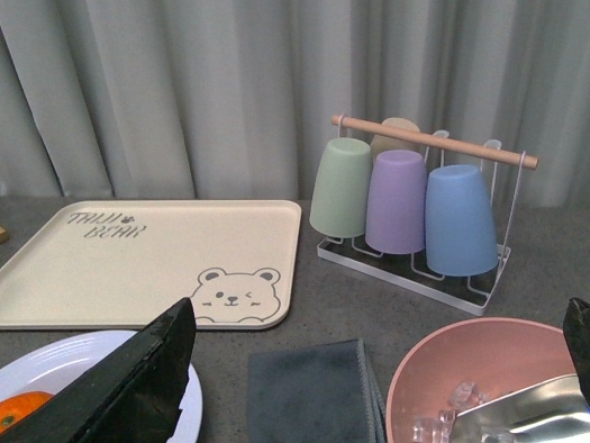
Prompt: If you counted objects on each side of the photo's vertical midline, which side's count, right or left, would include the pink bowl at (505,354)?
Response: Right

Prompt: Judged from the camera's view, is the sentence 'the orange at (17,406) is not on the gripper's left' false or true?
Response: False

Prompt: Would shifting the gripper to the left, as the camera sees it, shrink its sideways misalignment with the orange at (17,406)?
Response: Yes

